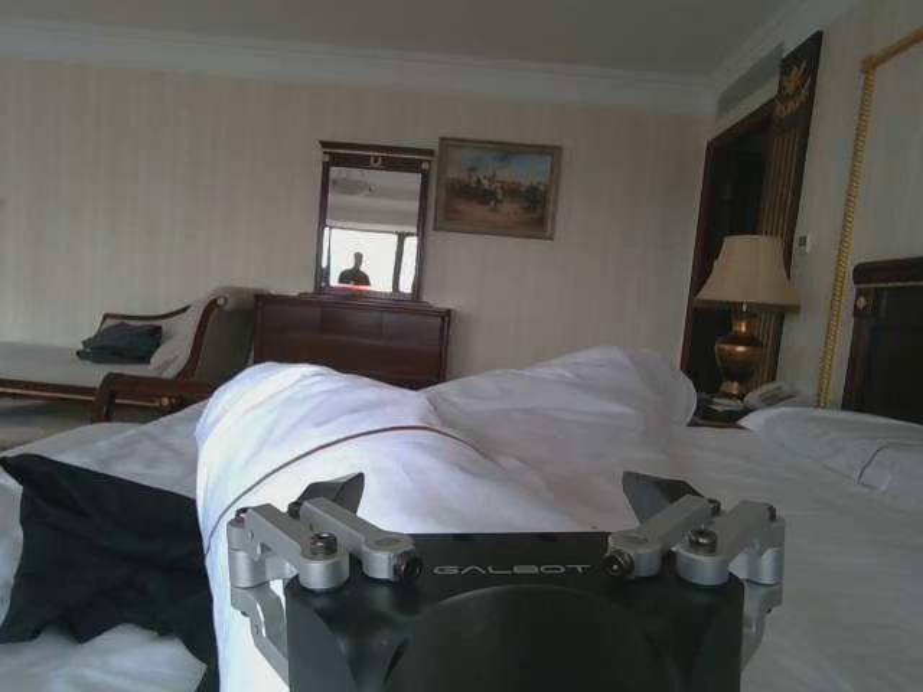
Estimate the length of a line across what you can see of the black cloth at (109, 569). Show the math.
Physical size ≈ 14.6 cm
Edge pixels: (93, 637), (130, 482)
Size in the image = sqrt((130 - 93)^2 + (637 - 482)^2) = 159 px
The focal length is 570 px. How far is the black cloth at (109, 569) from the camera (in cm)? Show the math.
Depth = focal length * physical size / size in the image = 570 * 14.6 / 159 = 52.3 cm
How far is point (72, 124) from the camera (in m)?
3.697
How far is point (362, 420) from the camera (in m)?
0.436
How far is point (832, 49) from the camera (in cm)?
238.5
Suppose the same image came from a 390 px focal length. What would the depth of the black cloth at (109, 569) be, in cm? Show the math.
Depth = focal length * physical size / size in the image = 390 * 14.6 / 159 = 35.8 cm
